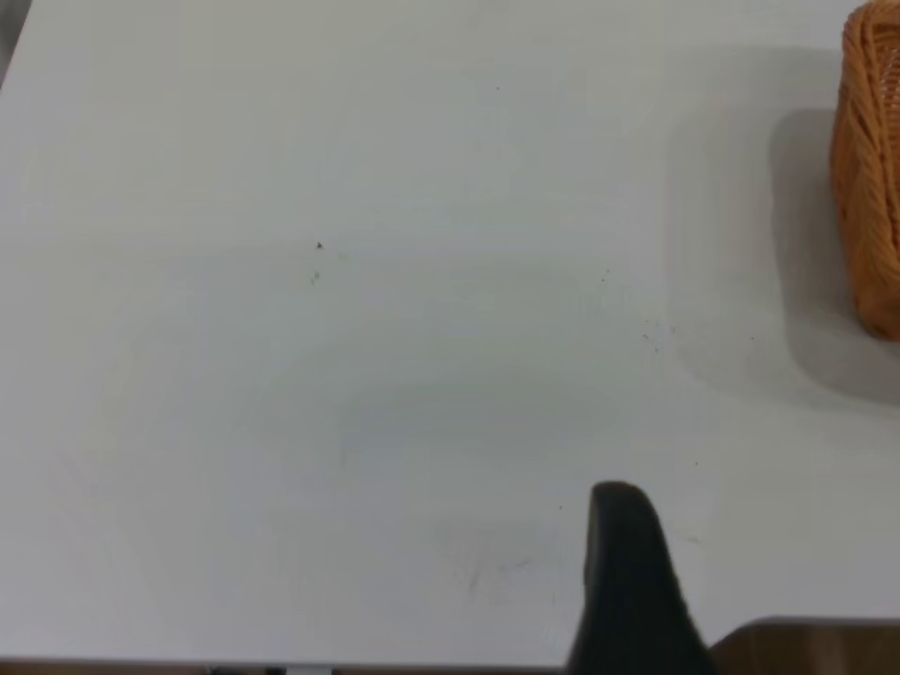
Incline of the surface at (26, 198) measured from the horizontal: 0 degrees
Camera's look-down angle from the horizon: 63 degrees
